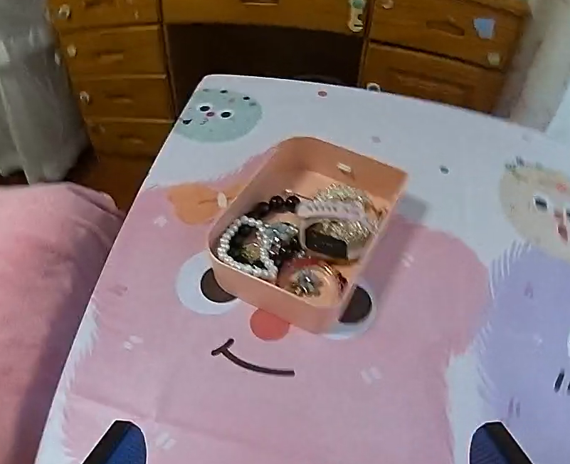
**Question:** what is distance of the surface at [139, 141] to the camera
**Answer:** Depth: 51.9 inches.

**Question:** Let me know whether the surface at [40, 376] is farther from the camera than 9 inches. Return a boolean.
**Answer:** true

**Question:** Would you say the surface at [20, 234] lies more than 47 inches from where the camera is? Return a boolean.
**Answer:** false

**Question:** Range to the surface at [166, 149]?
**Answer:** The surface at [166, 149] sits about 19.9 inches away.

**Question:** Can you tell how far the surface at [134, 241] is from the camera?
**Answer:** Somewhere near 16.5 inches.

